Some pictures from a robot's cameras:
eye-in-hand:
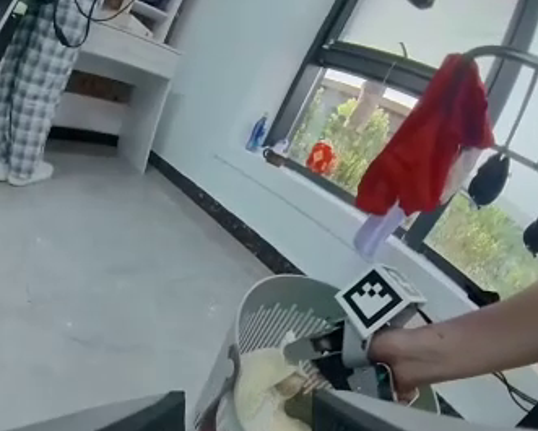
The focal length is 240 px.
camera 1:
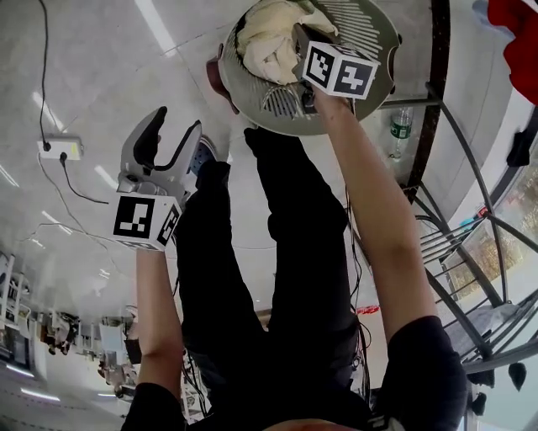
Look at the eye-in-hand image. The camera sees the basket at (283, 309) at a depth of 42cm.
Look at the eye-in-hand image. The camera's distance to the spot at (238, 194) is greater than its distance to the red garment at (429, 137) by 75cm.
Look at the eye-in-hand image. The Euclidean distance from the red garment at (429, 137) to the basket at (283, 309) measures 44cm.
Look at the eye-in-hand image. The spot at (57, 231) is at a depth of 65cm.
